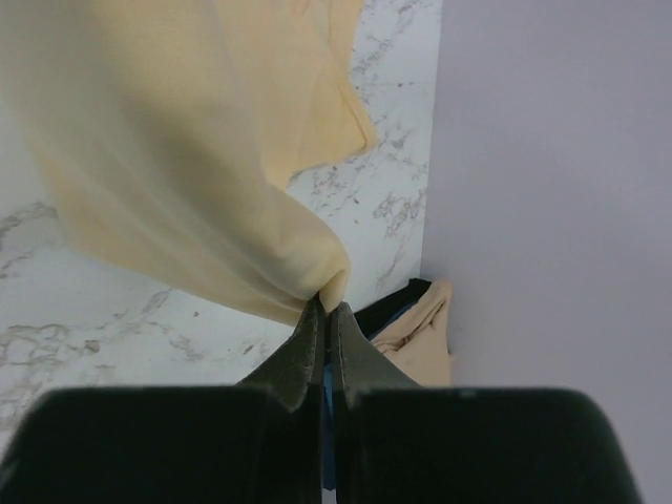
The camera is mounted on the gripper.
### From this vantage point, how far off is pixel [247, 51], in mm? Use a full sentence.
The distance between the lens and pixel [247, 51] is 314 mm.

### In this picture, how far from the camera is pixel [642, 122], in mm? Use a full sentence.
From where the picture was taken, pixel [642, 122] is about 411 mm away.

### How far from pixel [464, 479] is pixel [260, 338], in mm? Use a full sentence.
A string stretched from pixel [260, 338] to pixel [464, 479] would measure 402 mm.

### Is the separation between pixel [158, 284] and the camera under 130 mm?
no

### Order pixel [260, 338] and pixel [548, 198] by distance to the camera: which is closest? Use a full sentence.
Comparing how far pixel [260, 338] and pixel [548, 198] are from the camera, the nearer is pixel [260, 338].

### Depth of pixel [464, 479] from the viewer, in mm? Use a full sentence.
The z-distance from the camera to pixel [464, 479] is 29 mm.

